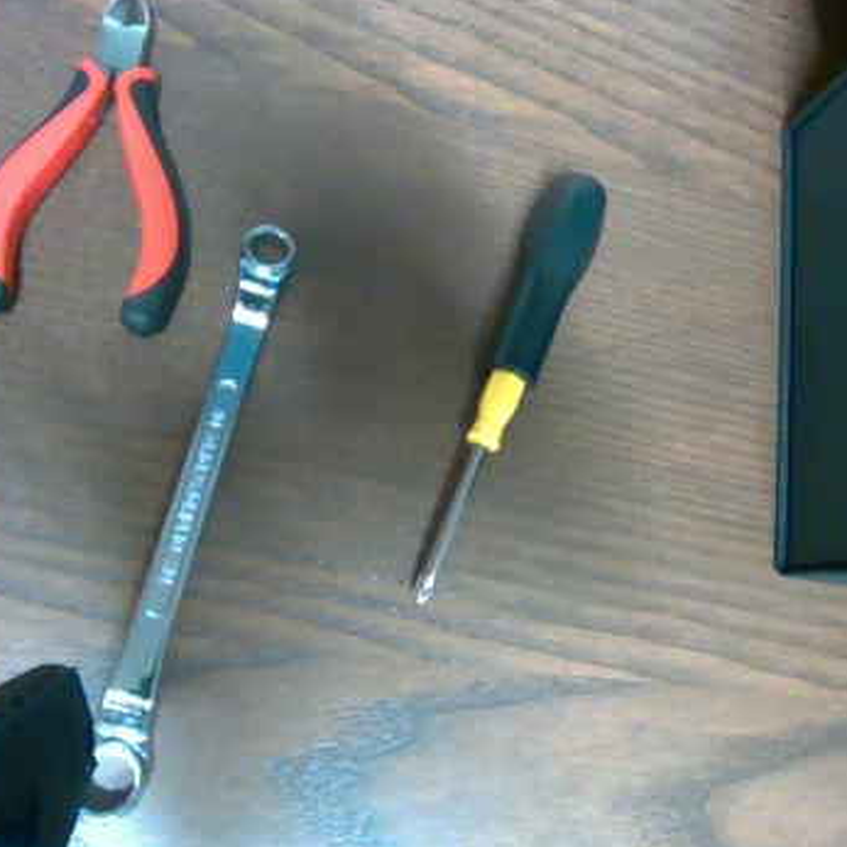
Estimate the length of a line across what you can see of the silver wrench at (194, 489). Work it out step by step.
Physical span ≈ 16.7 cm
Endpoints: (104, 813), (268, 226)
Apparent span = √((268 - 104)² + (813 - 226)²) = 609 px
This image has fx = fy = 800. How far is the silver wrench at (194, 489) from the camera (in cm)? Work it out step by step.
Distance = focal length × physical span / apparent span = 800 × 16.7 / 609 = 21.9 cm
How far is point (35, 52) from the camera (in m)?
0.24
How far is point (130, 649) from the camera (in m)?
0.21
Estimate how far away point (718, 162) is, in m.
0.30
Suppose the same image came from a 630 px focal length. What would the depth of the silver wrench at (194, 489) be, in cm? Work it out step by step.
Distance = focal length × physical span / apparent span = 630 × 16.7 / 609 = 17.3 cm
